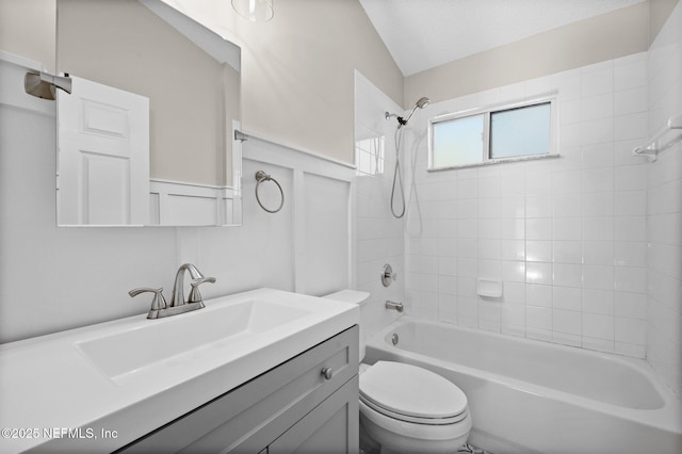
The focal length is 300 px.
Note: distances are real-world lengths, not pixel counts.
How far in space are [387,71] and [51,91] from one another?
215 centimetres

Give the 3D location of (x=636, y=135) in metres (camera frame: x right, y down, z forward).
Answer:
(1.79, -0.55, 1.81)

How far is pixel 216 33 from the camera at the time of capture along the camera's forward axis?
1.16m

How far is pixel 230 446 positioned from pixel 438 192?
7.44 feet

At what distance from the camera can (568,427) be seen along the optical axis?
138 cm

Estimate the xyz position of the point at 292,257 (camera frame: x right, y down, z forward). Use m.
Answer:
(-0.24, 0.15, 1.51)

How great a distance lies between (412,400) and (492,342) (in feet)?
3.74

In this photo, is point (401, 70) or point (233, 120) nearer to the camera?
point (233, 120)

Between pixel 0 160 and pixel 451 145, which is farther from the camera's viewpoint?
pixel 451 145

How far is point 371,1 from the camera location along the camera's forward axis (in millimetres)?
2070

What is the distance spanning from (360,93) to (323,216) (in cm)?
93

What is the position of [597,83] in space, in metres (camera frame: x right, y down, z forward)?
(1.64, -0.92, 1.93)

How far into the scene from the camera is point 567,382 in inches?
75.4

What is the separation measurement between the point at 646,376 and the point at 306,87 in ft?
7.98

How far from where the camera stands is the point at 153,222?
3.17 feet

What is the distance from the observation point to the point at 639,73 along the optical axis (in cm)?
181

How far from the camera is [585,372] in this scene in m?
1.88

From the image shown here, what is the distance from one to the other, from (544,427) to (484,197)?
147 cm

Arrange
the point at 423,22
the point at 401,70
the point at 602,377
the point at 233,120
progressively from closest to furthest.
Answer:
1. the point at 233,120
2. the point at 602,377
3. the point at 423,22
4. the point at 401,70

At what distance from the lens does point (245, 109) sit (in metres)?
1.28

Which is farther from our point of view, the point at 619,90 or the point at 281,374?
the point at 619,90

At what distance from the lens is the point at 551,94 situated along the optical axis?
208 centimetres

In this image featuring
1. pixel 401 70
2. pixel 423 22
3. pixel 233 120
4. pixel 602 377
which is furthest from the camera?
pixel 401 70
